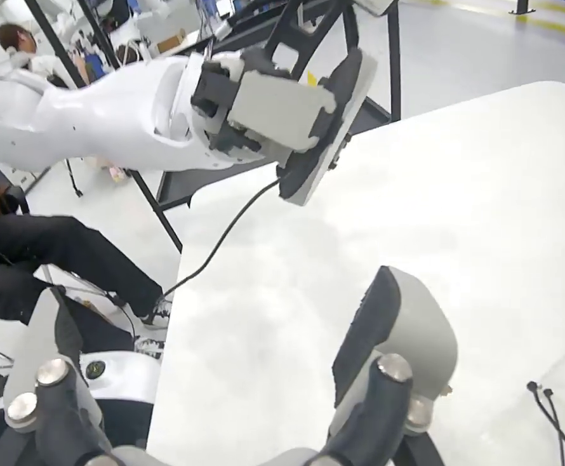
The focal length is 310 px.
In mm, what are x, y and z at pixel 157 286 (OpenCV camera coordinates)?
(-406, 175, 907)

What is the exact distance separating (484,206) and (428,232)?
65mm

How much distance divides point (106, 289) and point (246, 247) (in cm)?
65.3

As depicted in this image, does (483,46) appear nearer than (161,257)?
No

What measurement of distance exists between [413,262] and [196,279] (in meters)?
0.241

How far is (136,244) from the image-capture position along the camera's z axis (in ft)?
4.338

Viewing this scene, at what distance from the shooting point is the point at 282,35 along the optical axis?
218 millimetres

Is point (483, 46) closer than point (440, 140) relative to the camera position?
No

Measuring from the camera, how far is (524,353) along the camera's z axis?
24.2cm

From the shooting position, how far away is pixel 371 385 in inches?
2.91

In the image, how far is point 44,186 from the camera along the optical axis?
2122 millimetres

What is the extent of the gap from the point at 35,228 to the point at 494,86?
219.9 centimetres

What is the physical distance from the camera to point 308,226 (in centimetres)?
39.6

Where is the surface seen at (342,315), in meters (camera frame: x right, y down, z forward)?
(0.051, 0.079, 0.294)

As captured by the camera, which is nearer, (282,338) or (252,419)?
(252,419)

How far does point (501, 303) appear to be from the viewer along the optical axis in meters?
0.274

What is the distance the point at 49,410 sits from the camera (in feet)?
0.194

